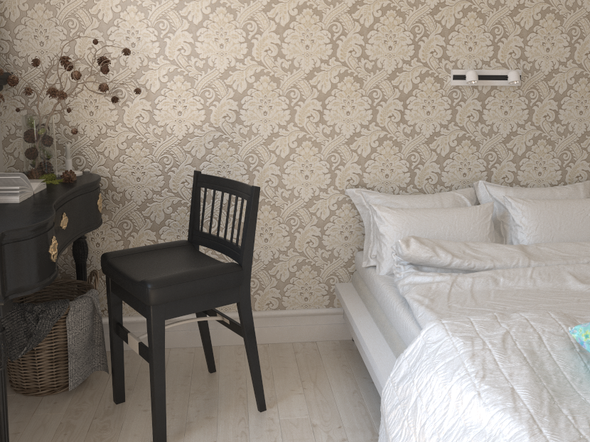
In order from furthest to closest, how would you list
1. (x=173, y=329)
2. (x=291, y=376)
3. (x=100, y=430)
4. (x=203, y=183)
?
1. (x=173, y=329)
2. (x=291, y=376)
3. (x=203, y=183)
4. (x=100, y=430)

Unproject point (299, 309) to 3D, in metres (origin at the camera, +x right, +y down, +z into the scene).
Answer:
(0.02, 0.41, 2.97)

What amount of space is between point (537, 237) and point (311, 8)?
137cm

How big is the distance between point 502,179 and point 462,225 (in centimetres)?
48

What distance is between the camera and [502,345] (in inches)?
65.2

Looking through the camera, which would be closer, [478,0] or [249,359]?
[249,359]

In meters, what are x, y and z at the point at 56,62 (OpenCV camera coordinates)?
(-1.00, -0.66, 2.61)

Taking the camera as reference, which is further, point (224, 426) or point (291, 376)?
point (291, 376)

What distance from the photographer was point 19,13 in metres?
2.55

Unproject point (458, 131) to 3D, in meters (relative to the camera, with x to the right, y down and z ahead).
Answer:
(0.75, -0.41, 2.85)

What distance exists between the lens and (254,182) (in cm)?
281

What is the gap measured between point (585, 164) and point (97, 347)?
2.36m

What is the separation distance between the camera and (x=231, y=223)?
2843mm

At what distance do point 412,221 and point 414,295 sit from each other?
1.61ft

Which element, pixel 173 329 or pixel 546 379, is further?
pixel 173 329

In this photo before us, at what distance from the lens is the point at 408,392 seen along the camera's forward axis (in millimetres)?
1746

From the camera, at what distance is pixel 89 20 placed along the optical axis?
2.58m

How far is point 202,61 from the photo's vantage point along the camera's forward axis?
267cm

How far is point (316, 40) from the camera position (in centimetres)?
270

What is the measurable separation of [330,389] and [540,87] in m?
1.65

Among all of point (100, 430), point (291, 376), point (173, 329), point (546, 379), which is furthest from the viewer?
point (173, 329)

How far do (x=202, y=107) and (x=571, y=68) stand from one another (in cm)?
171

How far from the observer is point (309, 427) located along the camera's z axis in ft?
7.51
